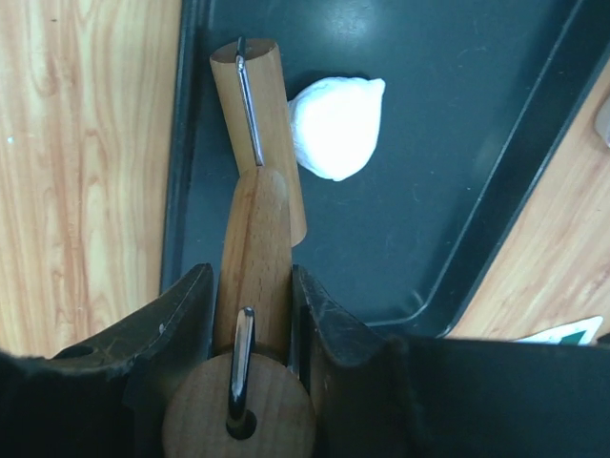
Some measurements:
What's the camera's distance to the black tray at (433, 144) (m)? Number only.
0.267

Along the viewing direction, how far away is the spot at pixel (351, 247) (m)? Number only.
0.289

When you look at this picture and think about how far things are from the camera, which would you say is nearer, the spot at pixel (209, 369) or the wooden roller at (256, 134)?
spot at pixel (209, 369)

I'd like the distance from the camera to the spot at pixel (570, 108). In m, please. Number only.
0.263

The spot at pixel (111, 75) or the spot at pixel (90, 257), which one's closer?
spot at pixel (111, 75)

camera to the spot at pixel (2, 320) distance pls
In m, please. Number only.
0.214

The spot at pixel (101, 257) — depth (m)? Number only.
0.219

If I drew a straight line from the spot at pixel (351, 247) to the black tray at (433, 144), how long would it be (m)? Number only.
0.085

